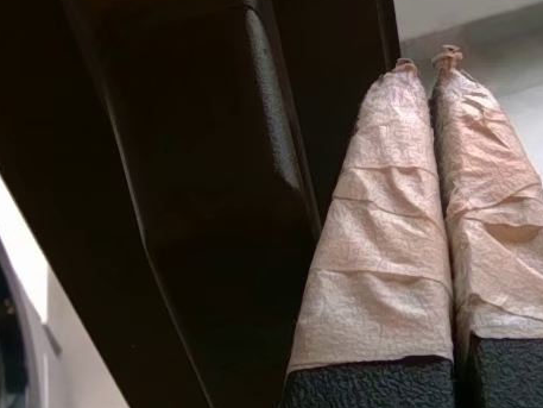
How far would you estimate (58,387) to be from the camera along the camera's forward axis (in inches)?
49.92

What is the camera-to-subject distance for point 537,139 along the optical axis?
157.4 cm

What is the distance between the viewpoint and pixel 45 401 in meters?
1.12

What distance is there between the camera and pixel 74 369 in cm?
139.7
